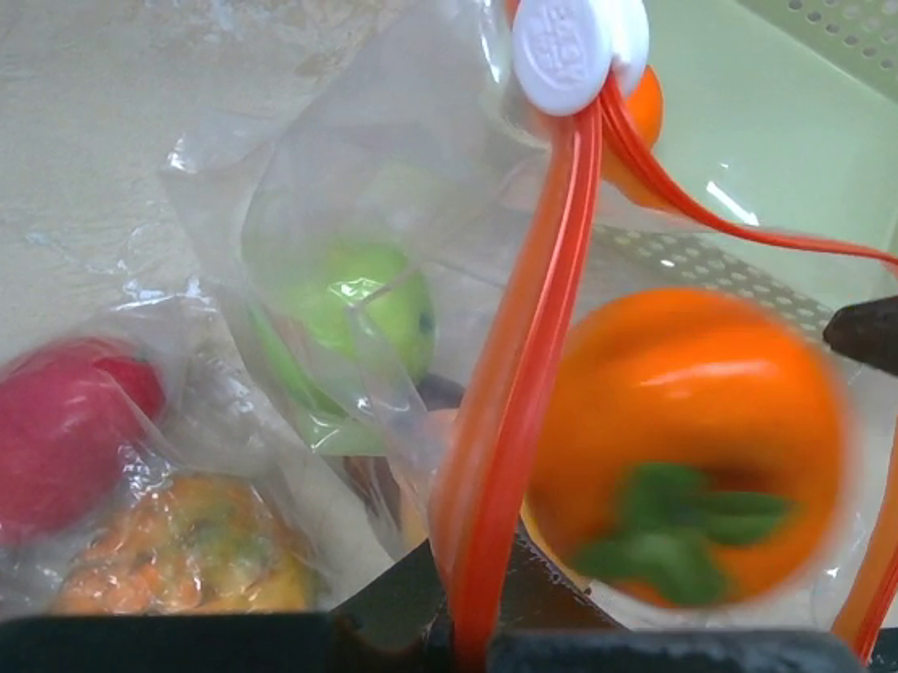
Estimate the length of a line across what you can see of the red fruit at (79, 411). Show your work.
True span ≈ 7.1 cm
Edge pixels: (79, 340), (79, 518)
Span in the image = 518 - 340 = 178 px
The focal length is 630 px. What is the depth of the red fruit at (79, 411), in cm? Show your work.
Depth = focal length · true span / span in the image = 630 · 7.1 / 178 = 25.1 cm
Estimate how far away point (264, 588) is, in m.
0.245
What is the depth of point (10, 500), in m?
0.237
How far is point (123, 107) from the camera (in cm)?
32.2
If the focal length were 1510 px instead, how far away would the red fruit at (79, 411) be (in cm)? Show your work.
Depth = focal length · true span / span in the image = 1510 · 7.1 / 178 = 60.2 cm
